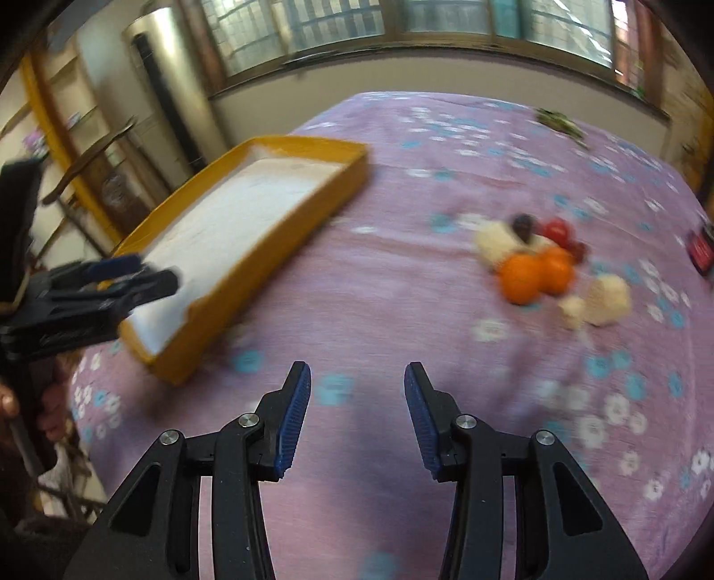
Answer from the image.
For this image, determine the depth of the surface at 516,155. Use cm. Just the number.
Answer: 29
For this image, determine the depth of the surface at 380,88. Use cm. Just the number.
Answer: 104
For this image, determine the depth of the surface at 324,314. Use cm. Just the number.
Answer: 20
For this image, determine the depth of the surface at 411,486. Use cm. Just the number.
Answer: 12
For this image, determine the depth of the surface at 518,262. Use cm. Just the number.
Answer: 16
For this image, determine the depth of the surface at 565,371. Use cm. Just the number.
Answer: 13
